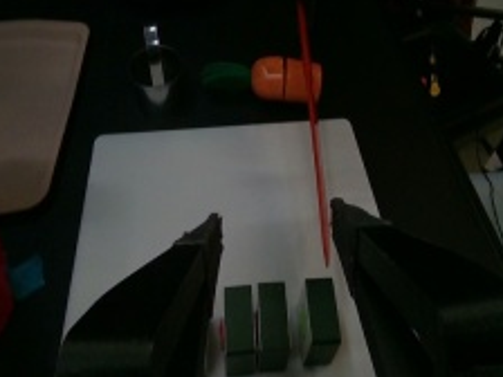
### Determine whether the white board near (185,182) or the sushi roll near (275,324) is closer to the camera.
The sushi roll.

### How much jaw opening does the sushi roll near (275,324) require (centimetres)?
1.7 centimetres.

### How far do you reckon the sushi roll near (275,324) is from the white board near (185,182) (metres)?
0.134 metres.

